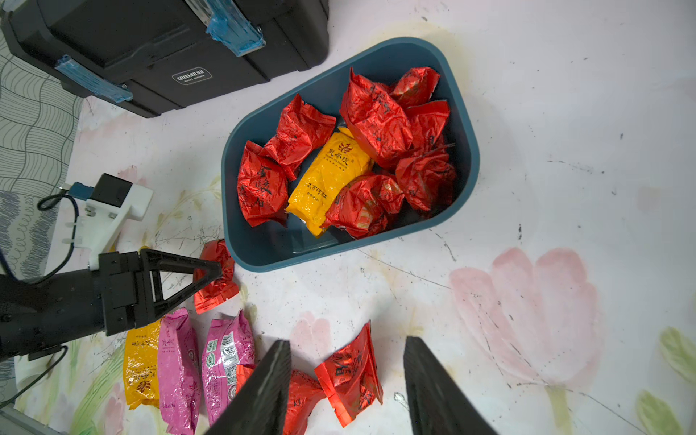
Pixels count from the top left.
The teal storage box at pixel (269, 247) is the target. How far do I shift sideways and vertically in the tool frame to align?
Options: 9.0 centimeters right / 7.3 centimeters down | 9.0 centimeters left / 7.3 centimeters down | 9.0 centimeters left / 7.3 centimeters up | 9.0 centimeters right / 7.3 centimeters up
9.0 centimeters left / 7.3 centimeters down

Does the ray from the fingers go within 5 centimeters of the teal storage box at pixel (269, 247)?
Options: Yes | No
No

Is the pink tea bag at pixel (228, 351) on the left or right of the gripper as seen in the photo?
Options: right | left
left

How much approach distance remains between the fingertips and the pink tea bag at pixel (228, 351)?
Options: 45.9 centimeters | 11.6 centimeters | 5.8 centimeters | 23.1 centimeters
11.6 centimeters

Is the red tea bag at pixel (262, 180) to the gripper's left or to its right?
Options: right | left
left

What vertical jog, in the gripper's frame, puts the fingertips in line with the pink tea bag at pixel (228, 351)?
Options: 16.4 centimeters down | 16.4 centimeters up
16.4 centimeters down

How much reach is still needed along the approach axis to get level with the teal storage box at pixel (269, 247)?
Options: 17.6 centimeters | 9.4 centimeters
17.6 centimeters

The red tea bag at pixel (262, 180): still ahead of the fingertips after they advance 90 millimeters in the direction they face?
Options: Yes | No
Yes

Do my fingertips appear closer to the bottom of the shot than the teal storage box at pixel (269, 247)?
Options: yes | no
yes

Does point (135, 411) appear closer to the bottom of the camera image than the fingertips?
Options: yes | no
yes

